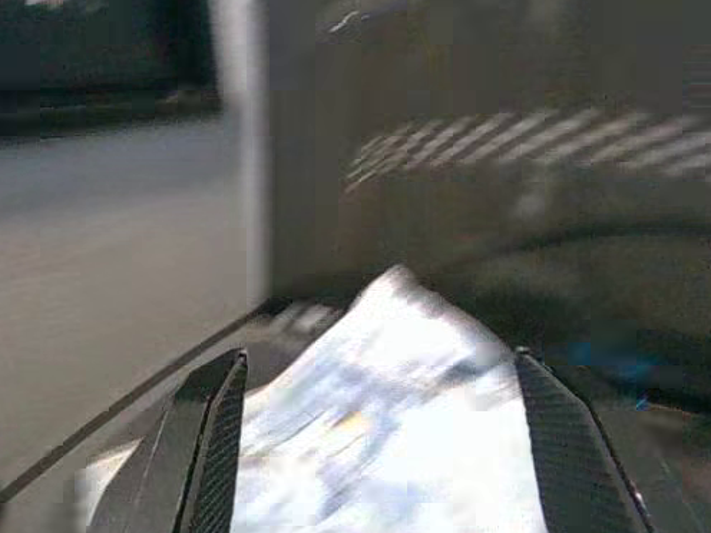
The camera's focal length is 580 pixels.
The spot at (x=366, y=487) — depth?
Somewhere near 27.2 centimeters.
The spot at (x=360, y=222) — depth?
Somewhere near 42.8 centimeters.
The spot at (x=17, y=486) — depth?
Somewhere near 29.6 centimeters.
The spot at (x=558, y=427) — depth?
Somewhere near 9.4 centimeters.
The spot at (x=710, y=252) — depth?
Somewhere near 33.2 centimeters.
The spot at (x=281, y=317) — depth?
Somewhere near 44.7 centimeters.
